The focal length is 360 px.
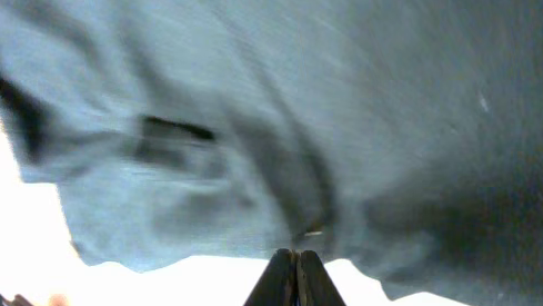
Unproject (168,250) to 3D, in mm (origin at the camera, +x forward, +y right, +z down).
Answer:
(181, -50, 48)

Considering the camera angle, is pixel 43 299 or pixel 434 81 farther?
pixel 43 299

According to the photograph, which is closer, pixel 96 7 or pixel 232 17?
pixel 232 17

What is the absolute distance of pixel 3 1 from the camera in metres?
0.17

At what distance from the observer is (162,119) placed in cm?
14.0

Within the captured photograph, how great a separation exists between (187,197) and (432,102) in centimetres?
10.5

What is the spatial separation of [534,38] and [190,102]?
10.5cm

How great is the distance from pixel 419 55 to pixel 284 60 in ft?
0.13

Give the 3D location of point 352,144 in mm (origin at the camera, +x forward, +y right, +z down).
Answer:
(112, 26, -3)

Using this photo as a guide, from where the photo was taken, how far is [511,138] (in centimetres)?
8.7

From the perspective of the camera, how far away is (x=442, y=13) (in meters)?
0.08

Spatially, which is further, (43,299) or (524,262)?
(43,299)

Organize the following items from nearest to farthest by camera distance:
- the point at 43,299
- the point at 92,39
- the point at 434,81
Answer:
1. the point at 434,81
2. the point at 92,39
3. the point at 43,299

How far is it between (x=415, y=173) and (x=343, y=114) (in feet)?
0.09

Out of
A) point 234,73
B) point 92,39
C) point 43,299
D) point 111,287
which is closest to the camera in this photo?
point 234,73

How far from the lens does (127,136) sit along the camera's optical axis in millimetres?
155

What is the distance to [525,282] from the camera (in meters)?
0.10

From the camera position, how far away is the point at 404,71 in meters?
0.10

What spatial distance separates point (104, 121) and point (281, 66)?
0.09 m

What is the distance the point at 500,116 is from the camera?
0.09 m

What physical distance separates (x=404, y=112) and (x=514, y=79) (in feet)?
0.09

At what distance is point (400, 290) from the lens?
124mm

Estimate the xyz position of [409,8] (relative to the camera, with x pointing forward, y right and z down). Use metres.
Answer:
(0.087, 0.035, -0.036)
